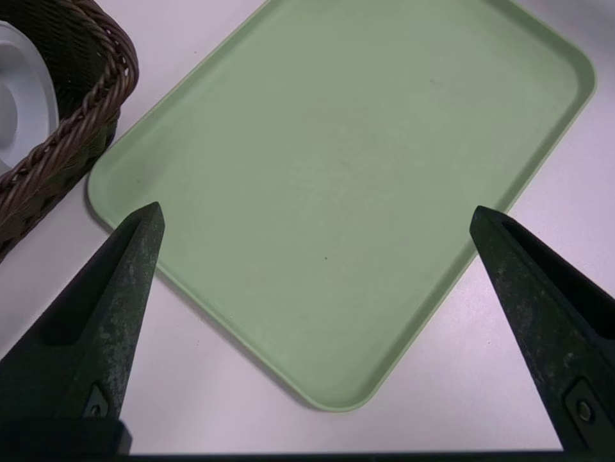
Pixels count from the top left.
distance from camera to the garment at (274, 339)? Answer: can't see any garment
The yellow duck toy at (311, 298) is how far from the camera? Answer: not found
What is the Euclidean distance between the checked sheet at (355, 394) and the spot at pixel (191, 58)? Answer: not found
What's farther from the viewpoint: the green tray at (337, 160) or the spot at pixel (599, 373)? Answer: the green tray at (337, 160)
